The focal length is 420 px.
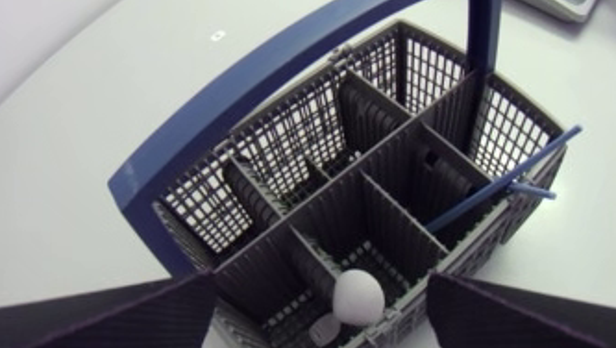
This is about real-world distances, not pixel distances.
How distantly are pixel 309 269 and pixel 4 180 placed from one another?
1.515ft

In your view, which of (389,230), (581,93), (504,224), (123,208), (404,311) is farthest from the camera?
(581,93)

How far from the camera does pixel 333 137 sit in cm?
32.8

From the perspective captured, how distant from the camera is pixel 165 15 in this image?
56.2 cm

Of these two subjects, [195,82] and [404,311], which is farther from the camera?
[195,82]

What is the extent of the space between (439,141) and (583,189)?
18.6 cm

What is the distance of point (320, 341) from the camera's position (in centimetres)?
28.3

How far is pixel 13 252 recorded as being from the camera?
0.386 metres

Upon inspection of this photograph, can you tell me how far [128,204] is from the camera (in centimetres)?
13.2

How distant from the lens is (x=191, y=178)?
0.861 feet

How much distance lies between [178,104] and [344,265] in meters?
0.268

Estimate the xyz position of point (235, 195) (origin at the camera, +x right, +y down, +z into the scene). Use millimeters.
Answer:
(-50, 15, 285)

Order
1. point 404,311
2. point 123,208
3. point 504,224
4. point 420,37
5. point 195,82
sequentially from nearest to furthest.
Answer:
point 123,208 < point 404,311 < point 504,224 < point 420,37 < point 195,82

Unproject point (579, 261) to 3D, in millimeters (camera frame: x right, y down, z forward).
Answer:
(220, 71, 284)

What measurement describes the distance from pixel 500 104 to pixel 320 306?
193 millimetres

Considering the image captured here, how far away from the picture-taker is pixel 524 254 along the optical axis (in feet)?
0.978

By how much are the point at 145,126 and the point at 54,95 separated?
0.206 meters

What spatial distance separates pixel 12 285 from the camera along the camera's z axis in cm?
36.4

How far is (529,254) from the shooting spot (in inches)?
11.70

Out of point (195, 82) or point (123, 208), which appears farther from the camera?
point (195, 82)

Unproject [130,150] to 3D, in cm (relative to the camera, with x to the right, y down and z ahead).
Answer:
(-19.4, -2.5, 43.0)

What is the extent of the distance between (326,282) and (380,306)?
0.133ft

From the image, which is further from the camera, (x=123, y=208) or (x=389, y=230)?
(x=389, y=230)
